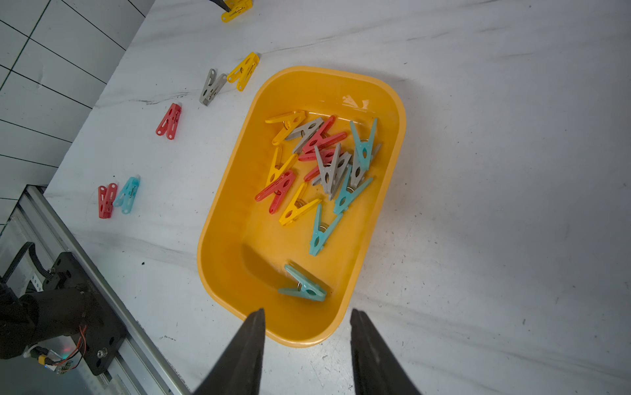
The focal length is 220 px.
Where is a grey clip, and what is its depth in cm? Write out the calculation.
Position in the image: (212, 87)
Opposite edges: (205, 105), (218, 75)
Span in pixels = √((218 - 205)² + (105 - 75)²) = 33 px
Real span ≈ 5.0 cm
Distance from the camera = focal length · real span / span in pixels = 220 · 5.0 / 33 = 33.3 cm
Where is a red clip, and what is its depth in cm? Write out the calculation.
Position in the image: (169, 121)
Opposite edges: (164, 135), (176, 104)
Span in pixels = √((176 - 164)² + (135 - 104)²) = 33 px
Real span ≈ 5.3 cm
Distance from the camera = focal length · real span / span in pixels = 220 · 5.3 / 33 = 35.3 cm
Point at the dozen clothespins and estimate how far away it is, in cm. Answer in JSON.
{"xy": [327, 161], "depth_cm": 26.4}
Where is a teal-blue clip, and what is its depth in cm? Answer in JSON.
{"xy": [127, 195], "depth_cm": 36.2}
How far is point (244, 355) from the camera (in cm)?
6.8
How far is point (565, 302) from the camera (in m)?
0.193
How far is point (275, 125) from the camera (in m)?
0.285
